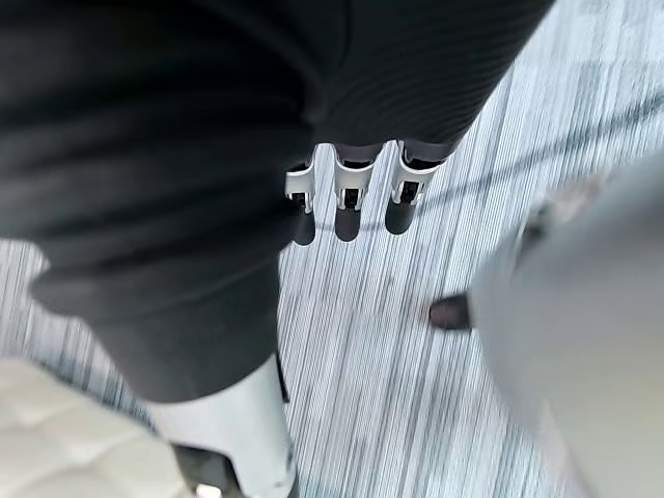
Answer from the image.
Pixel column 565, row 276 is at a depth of 13.1 centimeters.
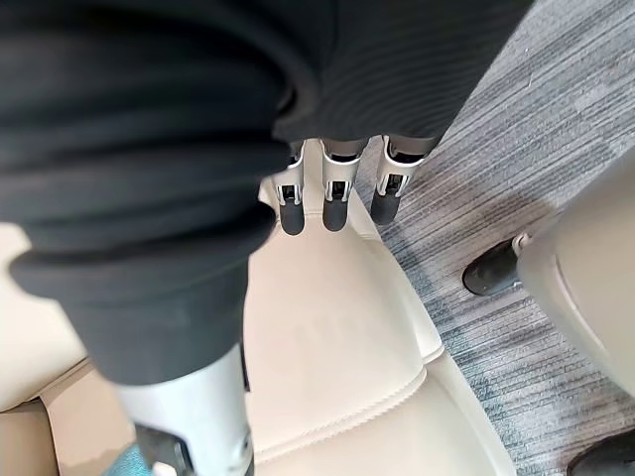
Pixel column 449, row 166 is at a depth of 55.3 centimeters.
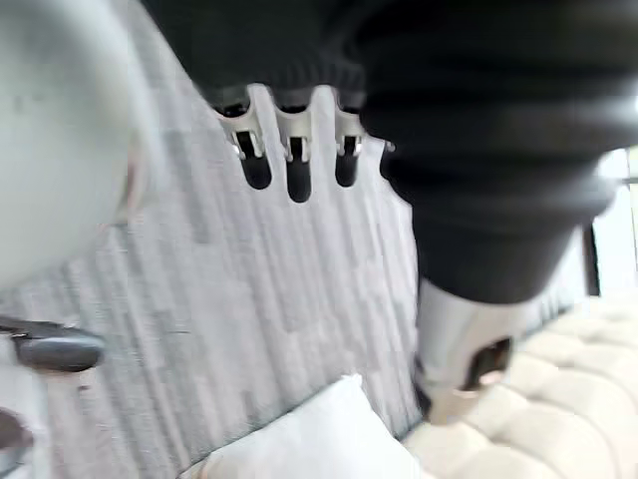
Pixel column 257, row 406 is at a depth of 66.2 centimeters.
